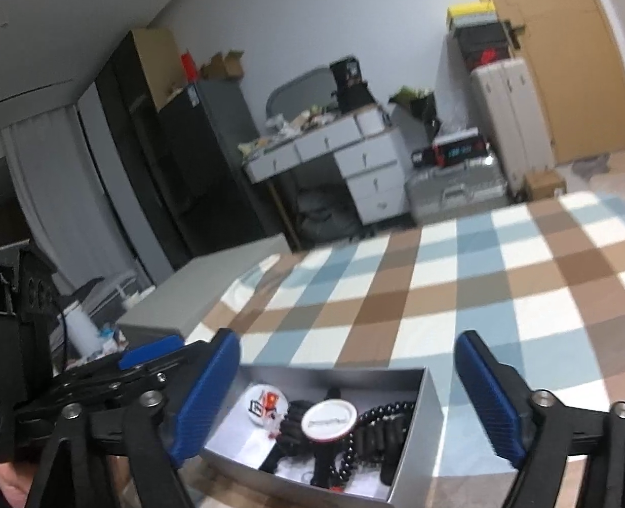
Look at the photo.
[INFO] camera range to point (x=384, y=42): 5.4ft
[INFO] camera range to point (x=430, y=89): 5.6ft
[INFO] camera range to point (x=293, y=117): 6.8ft
[INFO] camera range to point (x=269, y=52): 6.5ft
[INFO] camera range to point (x=326, y=419): 0.7ft
[INFO] camera range to point (x=528, y=125): 3.8ft
[INFO] point (x=180, y=259) depth from viewpoint: 9.1ft
[INFO] distance point (x=430, y=89) to point (x=293, y=117): 3.2ft
